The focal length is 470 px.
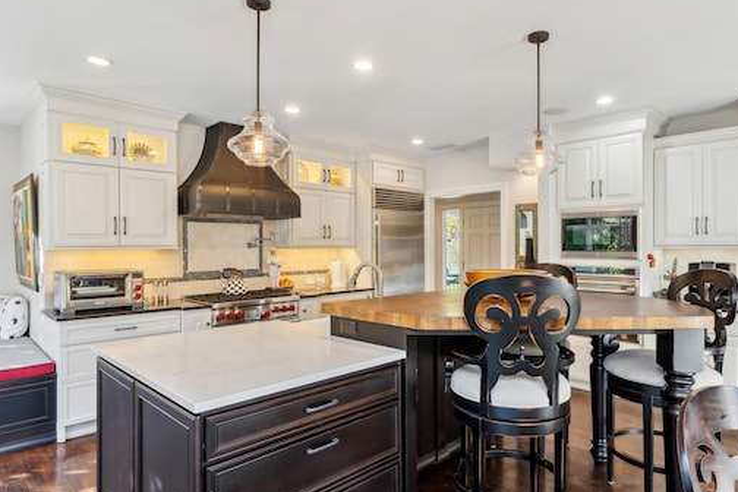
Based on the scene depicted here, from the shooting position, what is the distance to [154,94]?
3786mm

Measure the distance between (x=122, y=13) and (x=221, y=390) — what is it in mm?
2041

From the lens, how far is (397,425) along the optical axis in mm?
2107

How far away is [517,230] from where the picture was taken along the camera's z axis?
5.22m

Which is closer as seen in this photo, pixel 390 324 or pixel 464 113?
pixel 390 324

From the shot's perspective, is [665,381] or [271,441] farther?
[665,381]

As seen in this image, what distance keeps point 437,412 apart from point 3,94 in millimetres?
4018

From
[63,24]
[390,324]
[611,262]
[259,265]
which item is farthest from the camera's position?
[259,265]

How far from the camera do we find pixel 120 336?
3800 millimetres

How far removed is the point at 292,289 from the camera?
16.7 feet

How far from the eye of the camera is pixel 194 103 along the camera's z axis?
401 centimetres

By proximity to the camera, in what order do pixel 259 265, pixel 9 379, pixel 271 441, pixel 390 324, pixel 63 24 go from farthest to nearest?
pixel 259 265
pixel 9 379
pixel 63 24
pixel 390 324
pixel 271 441

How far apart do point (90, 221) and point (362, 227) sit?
2.82 m

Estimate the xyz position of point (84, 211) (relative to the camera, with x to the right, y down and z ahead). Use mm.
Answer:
(-2207, -267, 3825)

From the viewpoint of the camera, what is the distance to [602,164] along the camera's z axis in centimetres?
421

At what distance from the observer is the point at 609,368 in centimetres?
251

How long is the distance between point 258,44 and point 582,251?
133 inches

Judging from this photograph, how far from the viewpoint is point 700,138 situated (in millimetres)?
3885

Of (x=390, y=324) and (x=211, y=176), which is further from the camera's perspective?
(x=211, y=176)

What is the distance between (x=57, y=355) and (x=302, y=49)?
280 centimetres

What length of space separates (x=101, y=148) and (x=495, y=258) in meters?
4.13

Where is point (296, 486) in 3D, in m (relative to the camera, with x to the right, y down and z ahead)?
(-0.26, 0.87, 1.73)

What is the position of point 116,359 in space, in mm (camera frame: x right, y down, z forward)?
(-1067, 482, 2076)
